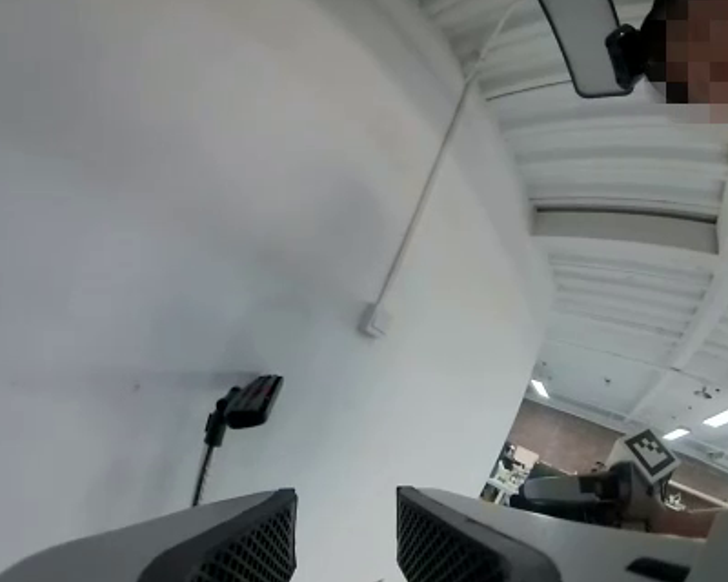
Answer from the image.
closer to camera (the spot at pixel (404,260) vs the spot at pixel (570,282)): The spot at pixel (404,260)
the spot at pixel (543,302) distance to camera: 2.0 metres
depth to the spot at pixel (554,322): 2.8 metres
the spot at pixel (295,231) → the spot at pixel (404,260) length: 0.4 metres
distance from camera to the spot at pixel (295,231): 0.7 metres
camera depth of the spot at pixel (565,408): 4.4 metres
